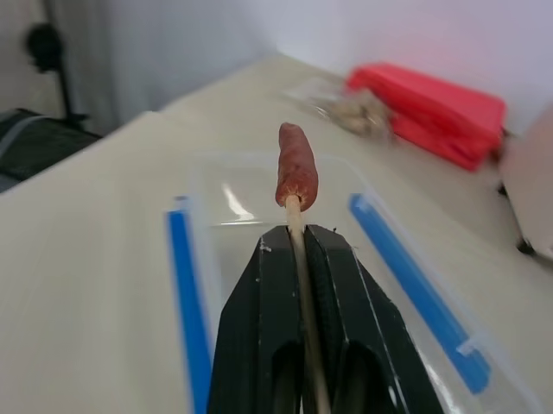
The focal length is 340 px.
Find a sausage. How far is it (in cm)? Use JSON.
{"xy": [298, 178], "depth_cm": 12.0}
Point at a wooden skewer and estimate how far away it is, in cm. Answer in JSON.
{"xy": [314, 357], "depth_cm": 6.6}
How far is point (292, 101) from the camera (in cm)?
50.5
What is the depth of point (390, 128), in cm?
50.2
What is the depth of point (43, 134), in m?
0.810
